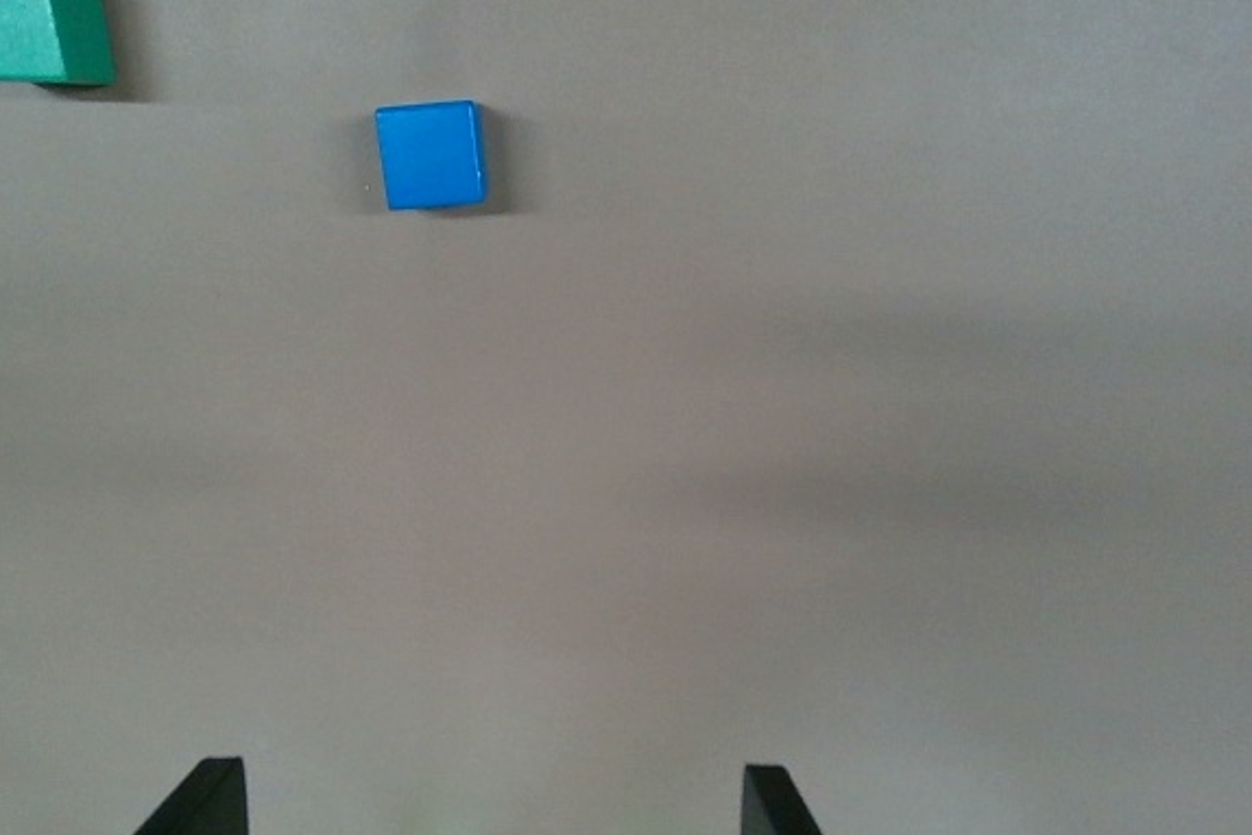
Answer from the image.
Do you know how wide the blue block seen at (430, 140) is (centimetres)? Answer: 5.1 centimetres
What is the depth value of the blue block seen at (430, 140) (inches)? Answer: 16.5 inches
